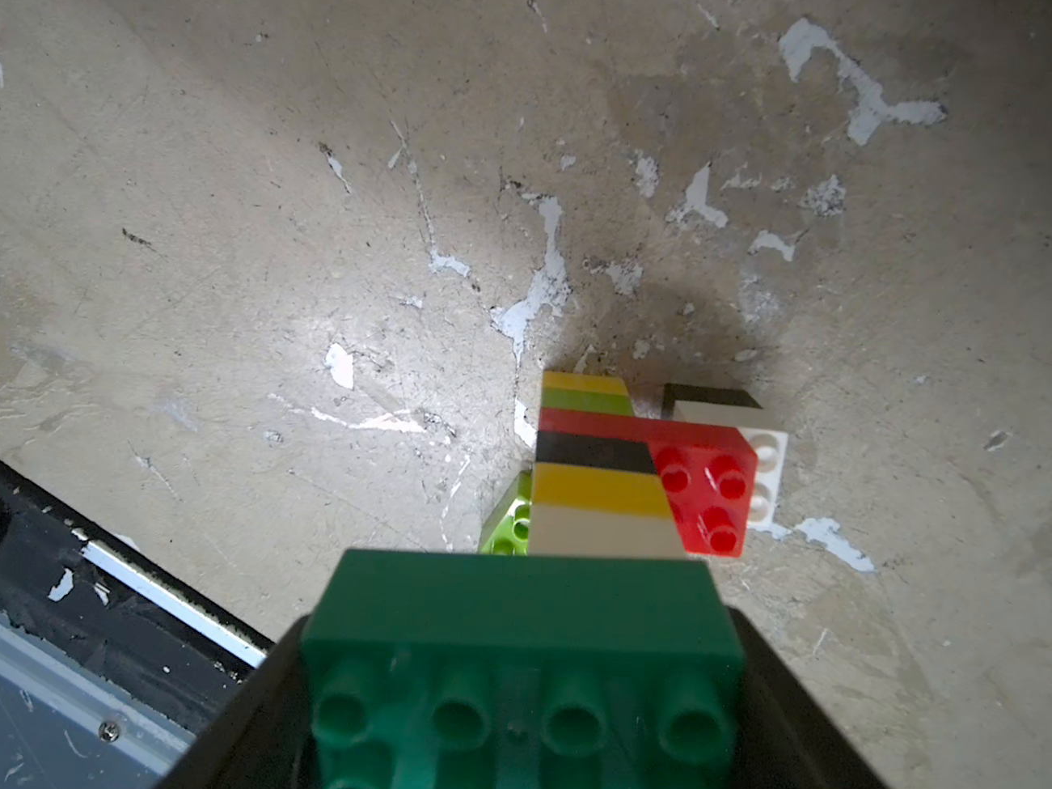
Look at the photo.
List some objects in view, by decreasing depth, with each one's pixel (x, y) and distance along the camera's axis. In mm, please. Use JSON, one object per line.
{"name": "lime green toy brick", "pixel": [505, 531], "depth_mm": 210}
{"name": "red toy brick", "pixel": [707, 473], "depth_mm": 158}

